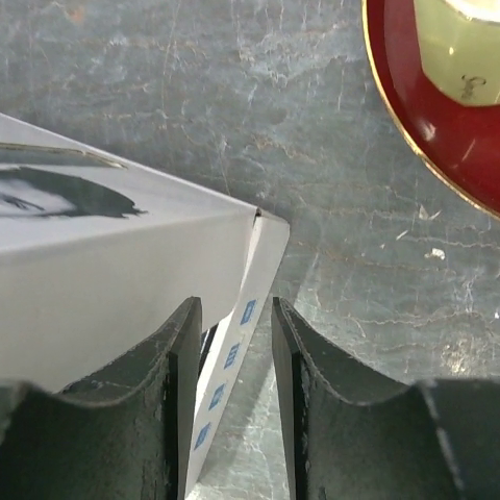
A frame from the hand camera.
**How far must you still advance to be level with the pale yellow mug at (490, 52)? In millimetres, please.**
In the gripper's forward direction, the gap from the tips to the pale yellow mug at (490, 52) measures 71 mm.

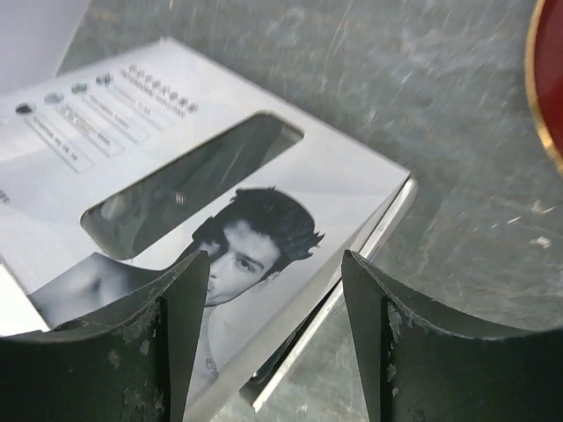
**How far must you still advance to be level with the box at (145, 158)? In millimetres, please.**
In the gripper's forward direction, the gap from the tips to the box at (145, 158) measures 91 mm.

